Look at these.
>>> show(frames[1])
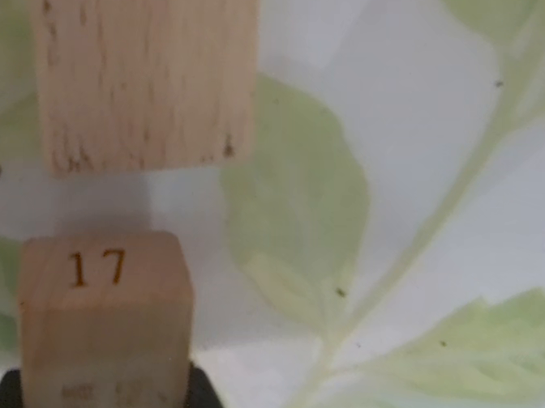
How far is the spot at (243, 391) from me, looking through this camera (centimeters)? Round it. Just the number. 12
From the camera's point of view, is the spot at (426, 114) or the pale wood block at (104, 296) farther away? spot at (426, 114)
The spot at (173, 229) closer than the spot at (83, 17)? No.
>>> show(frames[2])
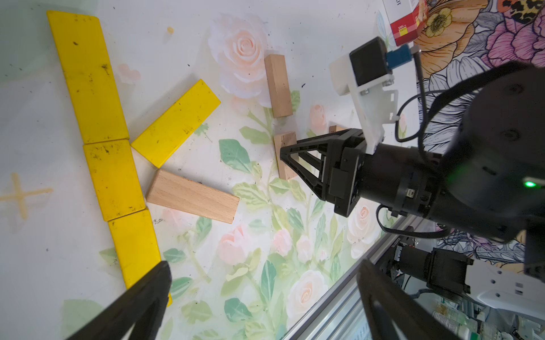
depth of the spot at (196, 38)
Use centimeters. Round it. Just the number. 21
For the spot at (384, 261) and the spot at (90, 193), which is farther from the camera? spot at (384, 261)
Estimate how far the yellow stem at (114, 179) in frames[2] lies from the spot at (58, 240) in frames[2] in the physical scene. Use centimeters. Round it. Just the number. 6
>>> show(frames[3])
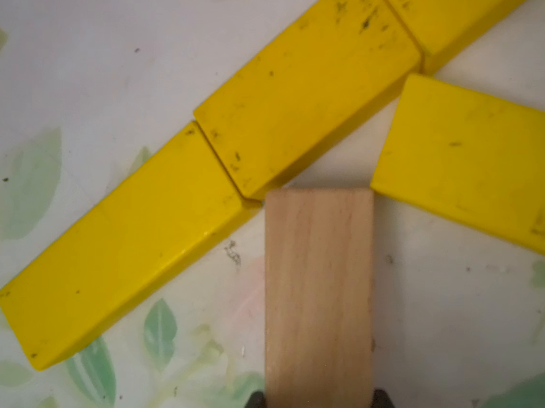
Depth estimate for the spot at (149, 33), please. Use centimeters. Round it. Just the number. 12
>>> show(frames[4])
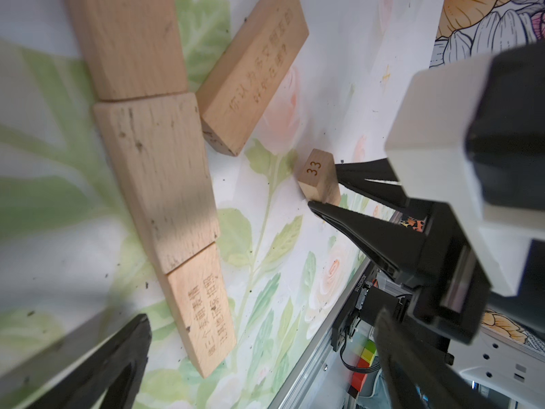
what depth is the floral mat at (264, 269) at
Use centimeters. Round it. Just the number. 17
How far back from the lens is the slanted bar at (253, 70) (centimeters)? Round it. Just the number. 10
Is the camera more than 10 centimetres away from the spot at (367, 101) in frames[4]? Yes.
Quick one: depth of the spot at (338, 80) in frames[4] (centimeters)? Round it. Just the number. 18
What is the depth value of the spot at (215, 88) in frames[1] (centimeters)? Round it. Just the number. 7
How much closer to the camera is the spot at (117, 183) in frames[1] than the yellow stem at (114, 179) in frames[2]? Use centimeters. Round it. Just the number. 7
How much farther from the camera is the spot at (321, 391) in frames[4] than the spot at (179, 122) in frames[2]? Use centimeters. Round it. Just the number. 24
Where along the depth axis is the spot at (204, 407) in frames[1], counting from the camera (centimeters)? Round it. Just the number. 9
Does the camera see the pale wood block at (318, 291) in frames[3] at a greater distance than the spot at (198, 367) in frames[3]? No.
